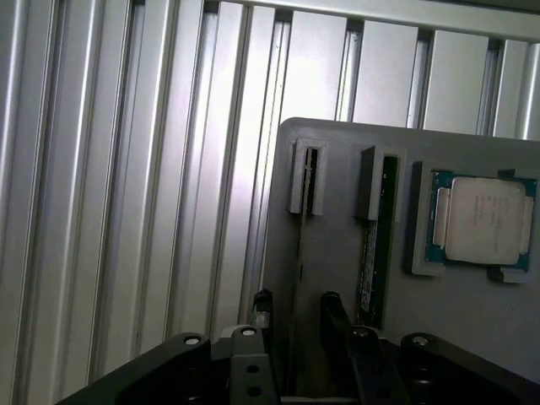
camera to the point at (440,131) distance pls 0.182 metres.
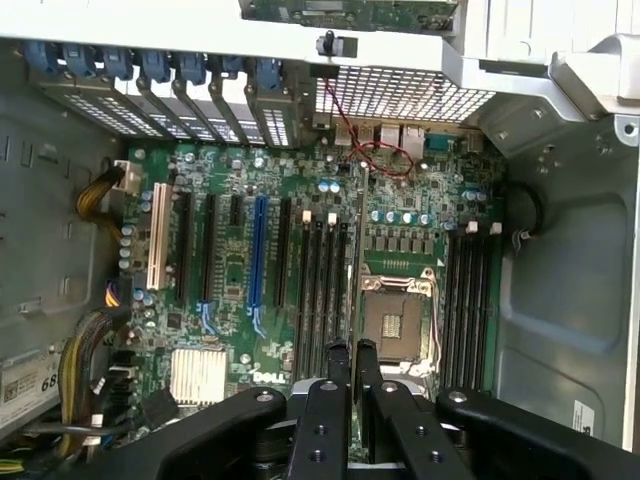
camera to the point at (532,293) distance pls 0.294 metres.
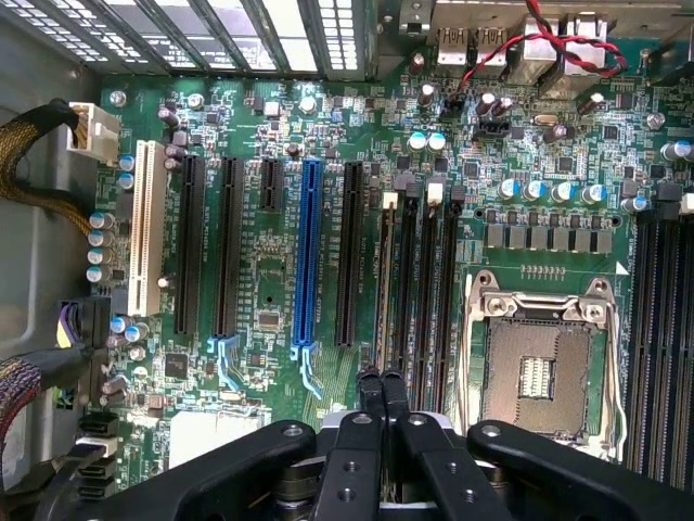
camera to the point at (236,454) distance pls 0.091 metres.
